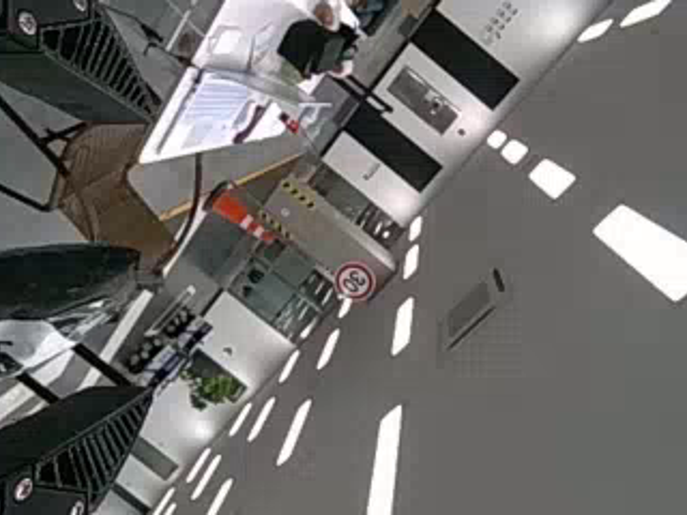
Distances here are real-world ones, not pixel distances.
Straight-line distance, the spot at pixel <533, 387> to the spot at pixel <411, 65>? approx. 725 cm
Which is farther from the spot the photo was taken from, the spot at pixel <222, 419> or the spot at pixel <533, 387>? the spot at pixel <222, 419>
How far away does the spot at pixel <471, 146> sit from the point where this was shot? approx. 895 cm
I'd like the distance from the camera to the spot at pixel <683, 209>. approx. 280 cm
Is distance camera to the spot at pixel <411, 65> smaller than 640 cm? nope
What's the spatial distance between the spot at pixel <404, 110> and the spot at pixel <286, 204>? approx. 303 cm
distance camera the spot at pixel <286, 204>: approx. 778 cm
